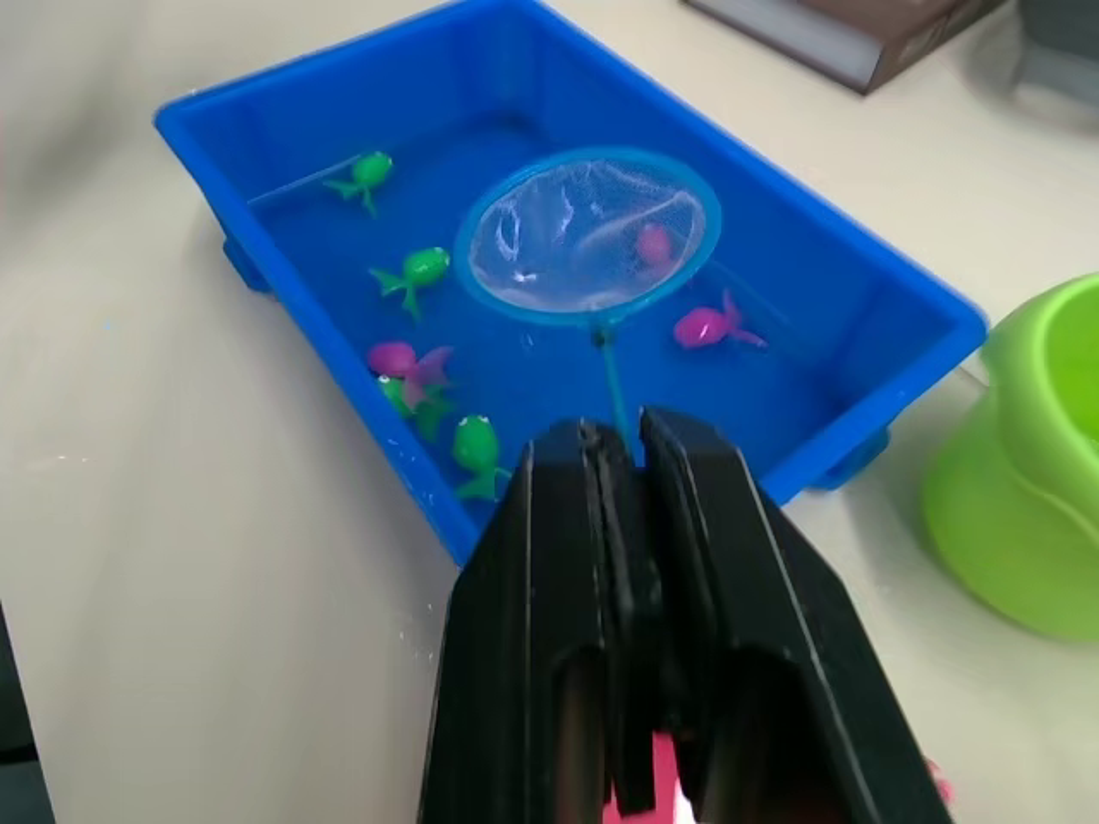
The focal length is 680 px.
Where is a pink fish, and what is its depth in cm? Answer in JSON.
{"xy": [387, 359], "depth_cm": 28.0}
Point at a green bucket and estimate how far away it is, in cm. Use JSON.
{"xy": [1013, 484], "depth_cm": 21.2}
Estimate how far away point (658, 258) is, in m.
0.19
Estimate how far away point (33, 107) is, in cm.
41.7
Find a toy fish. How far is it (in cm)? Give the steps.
Position in the image: (474, 450)
Opposite edges: (474, 415), (485, 499)
Apparent size = √((485 - 474)² + (499 - 415)²) = 85 px
Physical size ≈ 3.2 cm
Depth = focal length · physical size / apparent size = 680 · 3.2 / 85 = 25.6 cm
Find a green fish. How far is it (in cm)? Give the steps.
Position in the image: (371, 170)
Opposite edges: (350, 198), (378, 152)
Apparent size = √((378 - 350)² + (198 - 152)²) = 54 px
Physical size ≈ 2.8 cm
Depth = focal length · physical size / apparent size = 680 · 2.8 / 54 = 35.3 cm
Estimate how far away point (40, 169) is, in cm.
38.4
